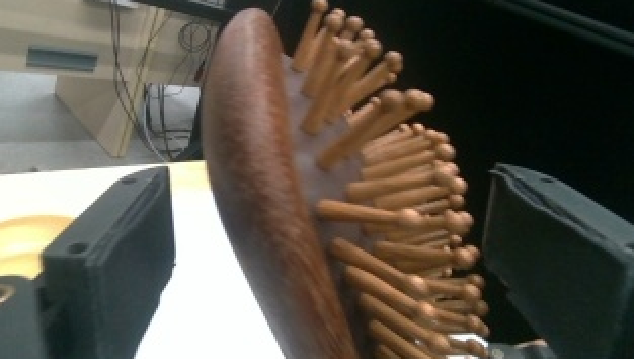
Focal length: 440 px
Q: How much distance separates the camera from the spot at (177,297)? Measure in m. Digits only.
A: 0.364
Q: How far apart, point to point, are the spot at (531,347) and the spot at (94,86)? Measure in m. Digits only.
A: 1.819
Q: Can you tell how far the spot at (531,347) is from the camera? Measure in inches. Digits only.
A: 7.9
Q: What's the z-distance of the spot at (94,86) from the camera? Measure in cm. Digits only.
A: 166.9
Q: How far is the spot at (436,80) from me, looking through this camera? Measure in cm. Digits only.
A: 126.3
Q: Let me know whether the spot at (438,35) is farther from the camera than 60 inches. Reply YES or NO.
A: NO
